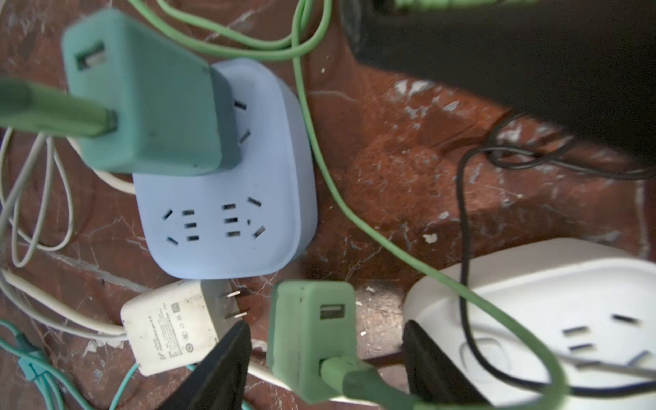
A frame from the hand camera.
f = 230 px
**Question:** is the teal adapter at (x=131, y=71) too far away for the fingertips if they can only reach 9 in? Format: JSON
**Answer:** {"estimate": false}

**Question:** Up or down: where is the plug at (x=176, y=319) in the image relative to the teal adapter? Format: JSON
**Answer:** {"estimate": "down"}

**Question:** Which side of the plug are the gripper jaws on in the image, right or left? Format: JSON
**Answer:** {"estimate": "right"}

**Question:** Taking the teal adapter as the reference, is the plug farther or closer from the camera's point of view? Format: JSON
**Answer:** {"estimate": "farther"}

